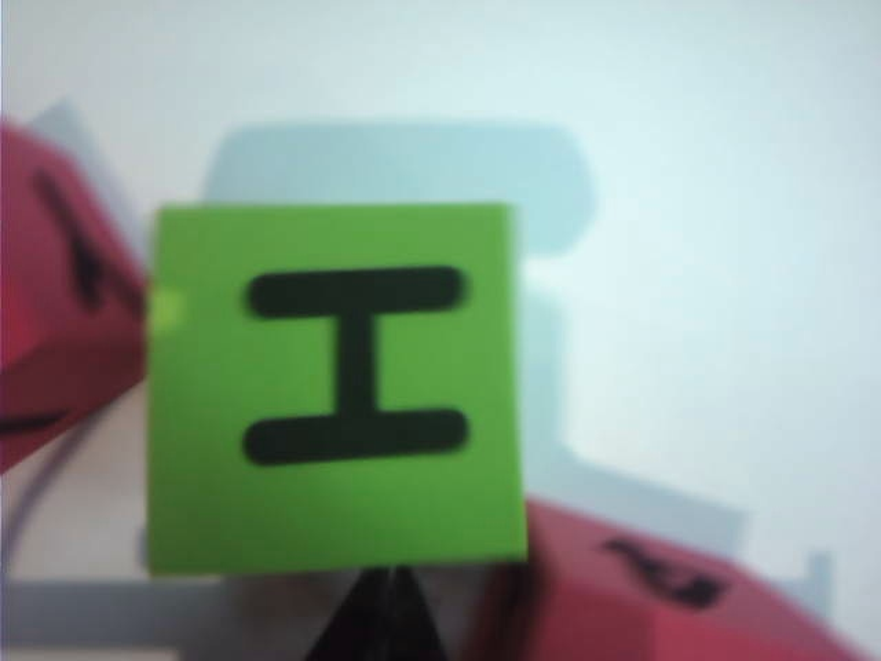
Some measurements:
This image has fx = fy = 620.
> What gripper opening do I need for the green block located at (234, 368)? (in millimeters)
about 48 mm
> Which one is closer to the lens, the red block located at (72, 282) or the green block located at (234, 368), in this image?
the green block
